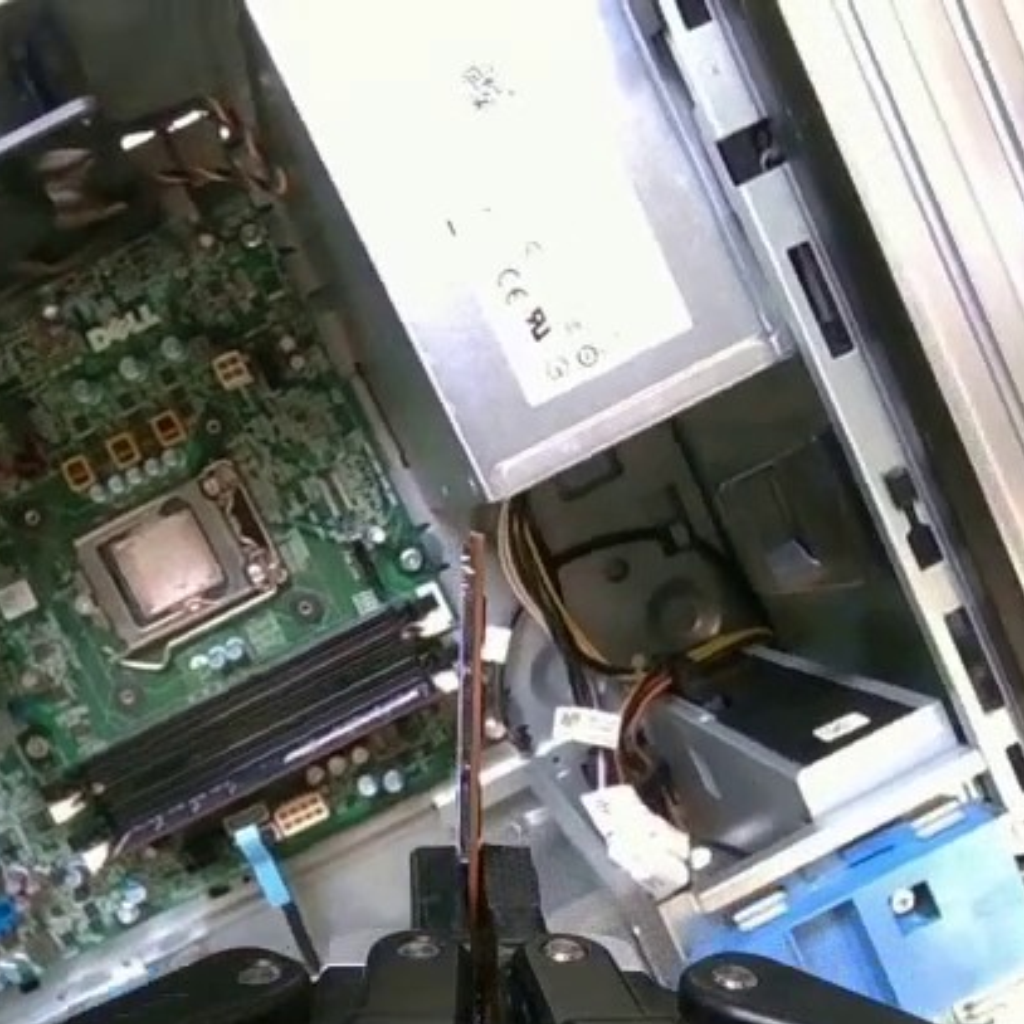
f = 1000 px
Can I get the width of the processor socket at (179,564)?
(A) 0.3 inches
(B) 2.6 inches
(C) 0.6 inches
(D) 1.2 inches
(B) 2.6 inches
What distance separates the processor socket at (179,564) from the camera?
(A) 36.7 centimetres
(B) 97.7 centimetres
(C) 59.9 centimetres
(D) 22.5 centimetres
(A) 36.7 centimetres
